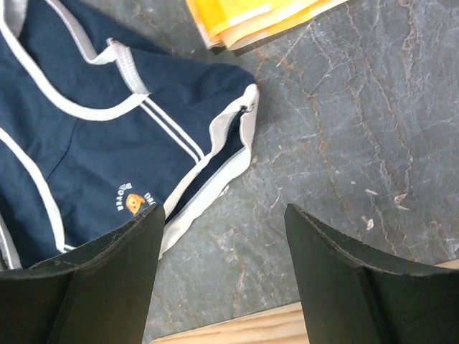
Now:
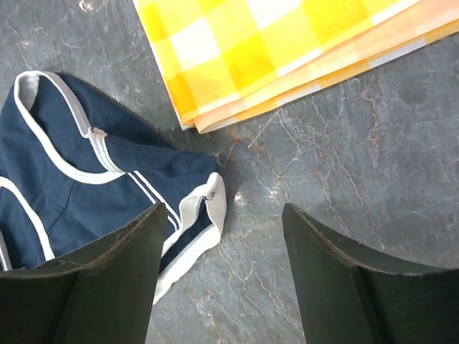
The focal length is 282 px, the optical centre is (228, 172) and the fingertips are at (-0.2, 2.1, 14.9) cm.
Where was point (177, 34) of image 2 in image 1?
out of view
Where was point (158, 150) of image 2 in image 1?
[191, 62]
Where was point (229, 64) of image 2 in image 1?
out of view
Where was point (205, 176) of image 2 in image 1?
[240, 91]
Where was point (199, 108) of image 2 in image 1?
[229, 20]
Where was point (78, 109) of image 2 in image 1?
[80, 32]
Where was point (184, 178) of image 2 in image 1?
[208, 103]
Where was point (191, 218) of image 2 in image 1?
[219, 142]
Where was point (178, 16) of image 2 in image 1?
out of view
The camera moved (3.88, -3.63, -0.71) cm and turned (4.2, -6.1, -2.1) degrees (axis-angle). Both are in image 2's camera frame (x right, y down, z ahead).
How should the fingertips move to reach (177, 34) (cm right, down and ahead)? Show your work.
Same point in image 1: out of view, so can't triangulate
Depth by eye: about 17.6 cm
Right of the camera: about -3.2 cm
Down from the camera: about -8.8 cm
Offset = (right, down, depth) - fingertips = (-3.2, -8.8, 17.6) - (-0.2, 2.1, 14.9) = (-3.0, -10.9, 2.7) cm
Between the fingers? no
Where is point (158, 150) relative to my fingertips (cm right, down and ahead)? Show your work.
Same point in image 1: (191, 62)
Lens distortion: small
Corrected for the turn = (191, 62) rotated by (-4.2, 6.1, 2.1) degrees = (225, 85)
Shift in x = 225 - 158 = 67 px
Pixels from centre = 225 - 228 = -3 px
Depth = (focal length * move right - pixels from centre * move ahead) / shift = (282 * 3.88 - (-3) * (-0.71)) / 67 = (1094.16 - 2.13) / 67 = 1092.03 / 67 = 16.3 cm
Right of the camera = (x - centre x) * depth / focal length = (158 - 228) * 16.3 / 282 = -4.0 cm
Down from the camera = (y - centre y) * depth / focal length = (150 - 172) * 16.3 / 282 = -1.3 cm
Offset = (right, down, depth) - fingertips = (-4.0, -1.3, 16.3) - (-0.2, 2.1, 14.9) = (-3.8, -3.4, 1.4) cm
Between the fingers? no
